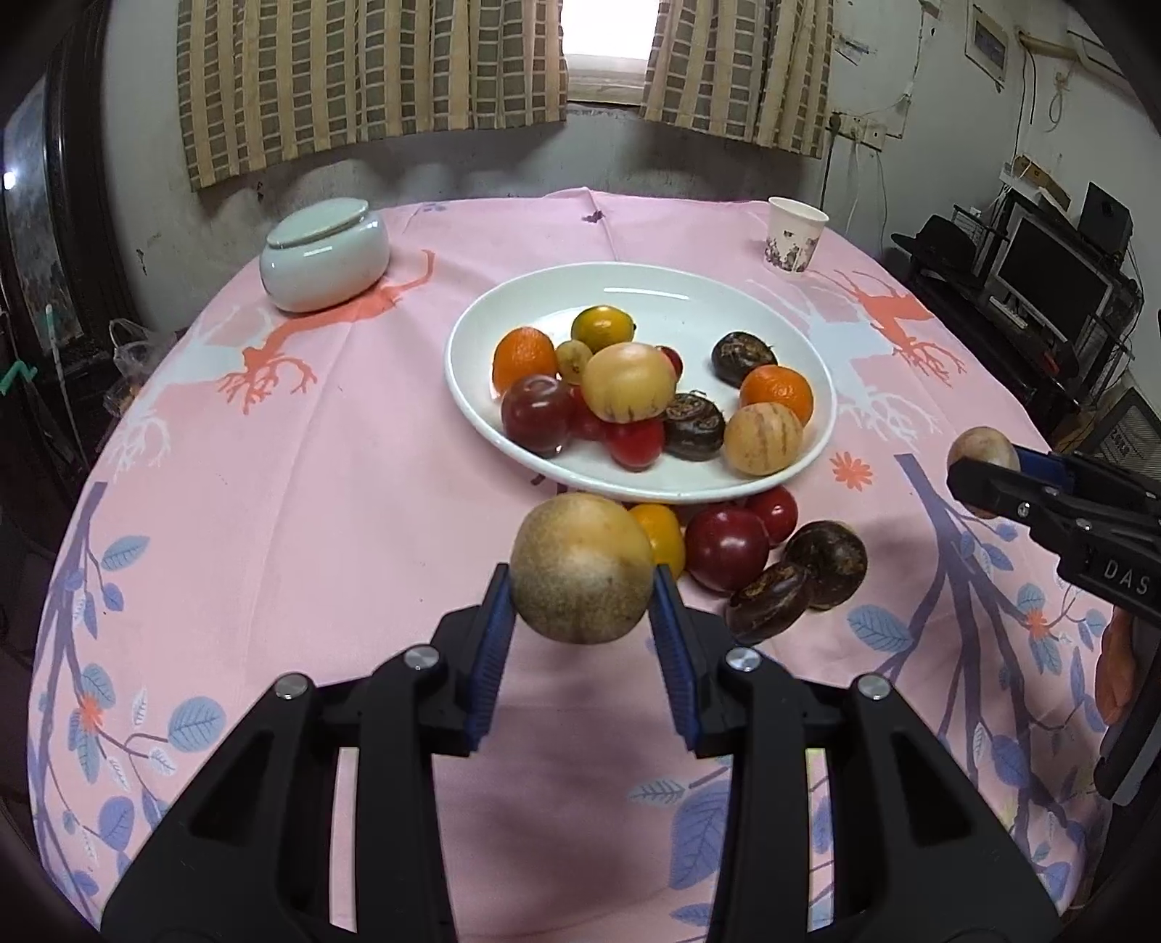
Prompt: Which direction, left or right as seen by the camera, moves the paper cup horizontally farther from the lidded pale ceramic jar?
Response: Right.

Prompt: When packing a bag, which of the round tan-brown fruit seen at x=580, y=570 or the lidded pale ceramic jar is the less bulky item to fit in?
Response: The round tan-brown fruit.

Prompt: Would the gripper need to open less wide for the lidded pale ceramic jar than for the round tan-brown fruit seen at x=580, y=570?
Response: No.

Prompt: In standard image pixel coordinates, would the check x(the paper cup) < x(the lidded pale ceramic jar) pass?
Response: No.

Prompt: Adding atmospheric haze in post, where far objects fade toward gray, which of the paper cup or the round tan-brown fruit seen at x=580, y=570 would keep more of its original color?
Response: The round tan-brown fruit.

